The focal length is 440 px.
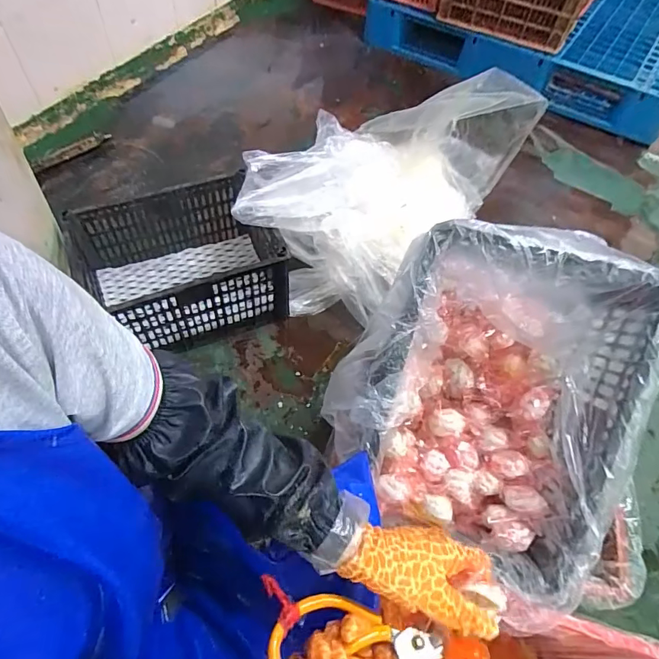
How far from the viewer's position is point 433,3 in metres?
1.729

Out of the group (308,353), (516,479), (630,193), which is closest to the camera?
(516,479)

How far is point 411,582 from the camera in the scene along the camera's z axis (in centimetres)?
35.9

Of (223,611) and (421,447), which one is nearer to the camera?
(223,611)

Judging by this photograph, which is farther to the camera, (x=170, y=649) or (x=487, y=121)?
(x=487, y=121)

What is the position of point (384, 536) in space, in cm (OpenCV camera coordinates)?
(4.8, 18.4, 38.2)

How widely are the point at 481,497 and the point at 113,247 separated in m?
0.962

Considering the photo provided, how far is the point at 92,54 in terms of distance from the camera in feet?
4.490

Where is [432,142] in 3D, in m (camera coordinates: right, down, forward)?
(0.290, -0.528, 1.315)

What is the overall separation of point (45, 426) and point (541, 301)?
1.998ft

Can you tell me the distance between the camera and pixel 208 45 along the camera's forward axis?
5.900 ft

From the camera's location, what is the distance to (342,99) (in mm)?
1942

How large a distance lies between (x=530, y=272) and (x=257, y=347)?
0.668 m

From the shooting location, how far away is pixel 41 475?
0.230 meters

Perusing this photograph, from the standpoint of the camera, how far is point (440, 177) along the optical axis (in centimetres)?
126.3

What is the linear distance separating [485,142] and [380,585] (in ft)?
4.026

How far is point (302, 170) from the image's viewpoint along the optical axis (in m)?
1.053

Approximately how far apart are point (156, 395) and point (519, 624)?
1.977 feet

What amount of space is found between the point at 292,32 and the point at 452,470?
6.269 feet

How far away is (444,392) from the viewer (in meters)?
0.735

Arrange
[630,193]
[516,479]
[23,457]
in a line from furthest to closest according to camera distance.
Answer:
[630,193] > [516,479] > [23,457]

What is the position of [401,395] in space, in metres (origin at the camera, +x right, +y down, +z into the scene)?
(0.098, 0.093, 0.610)

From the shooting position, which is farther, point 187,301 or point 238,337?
point 238,337
